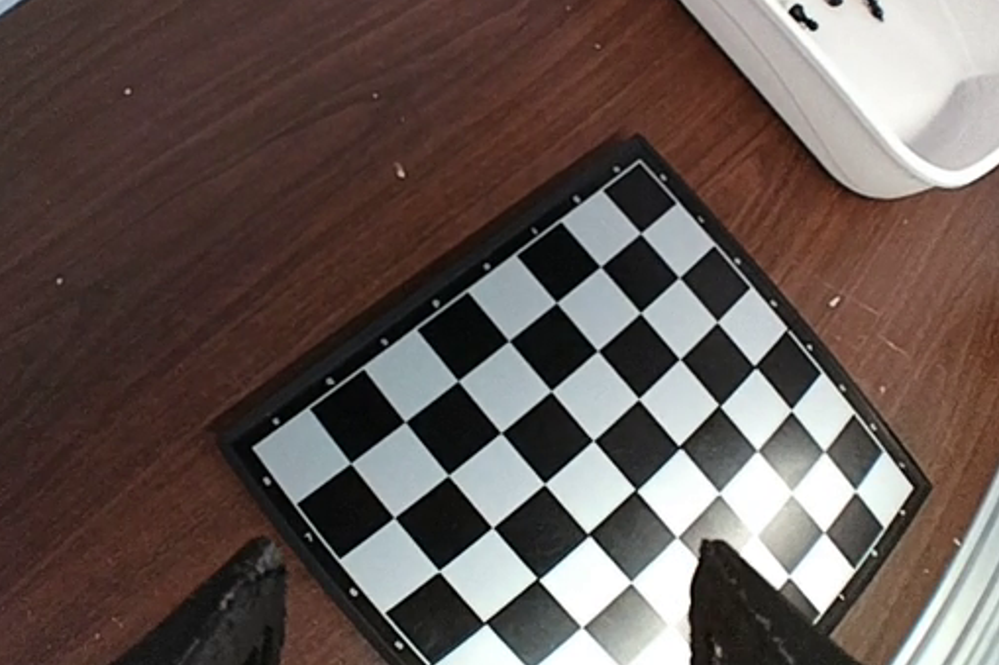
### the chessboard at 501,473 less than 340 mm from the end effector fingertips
Yep.

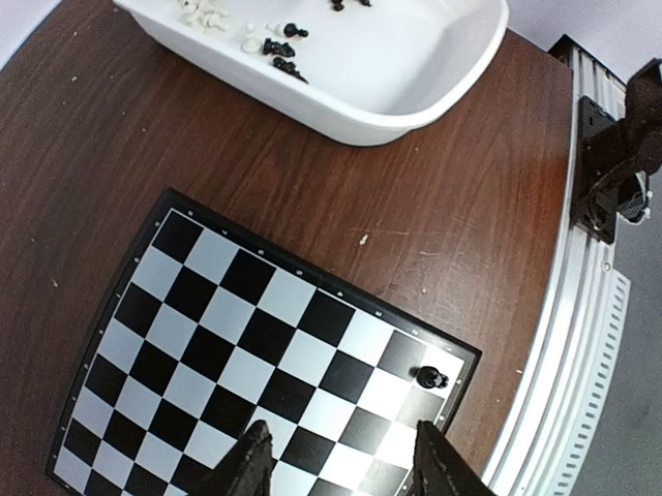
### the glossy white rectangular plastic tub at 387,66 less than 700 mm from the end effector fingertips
Yep.

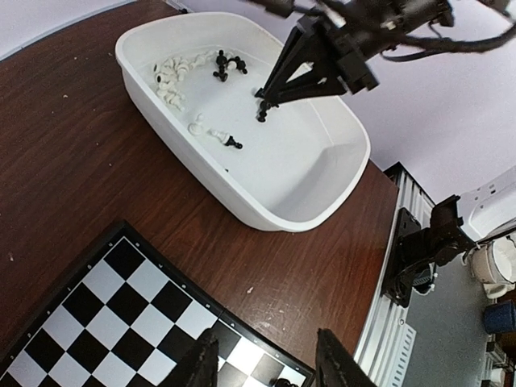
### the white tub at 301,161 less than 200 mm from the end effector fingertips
Nope.

